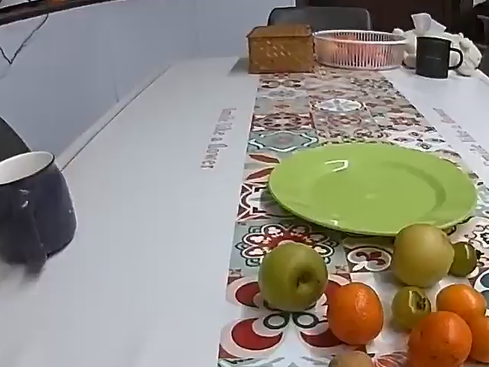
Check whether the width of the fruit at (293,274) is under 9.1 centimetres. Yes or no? Yes
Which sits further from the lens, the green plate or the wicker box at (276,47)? wicker box
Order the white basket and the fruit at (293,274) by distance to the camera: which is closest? fruit
